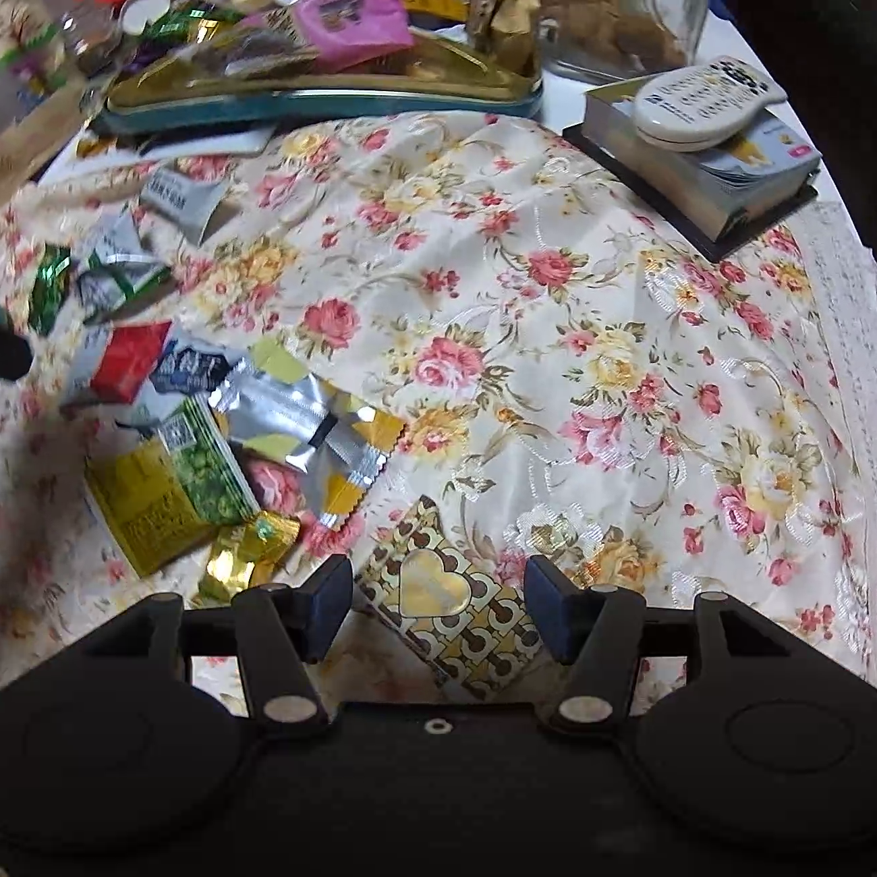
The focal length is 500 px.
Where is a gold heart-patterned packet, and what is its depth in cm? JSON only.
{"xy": [450, 608], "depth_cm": 17.6}
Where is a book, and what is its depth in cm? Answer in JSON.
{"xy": [720, 183], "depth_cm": 20.3}
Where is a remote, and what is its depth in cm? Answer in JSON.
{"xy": [699, 102], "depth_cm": 19.2}
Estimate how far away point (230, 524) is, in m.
0.178
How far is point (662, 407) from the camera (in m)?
0.201
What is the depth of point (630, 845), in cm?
3.4
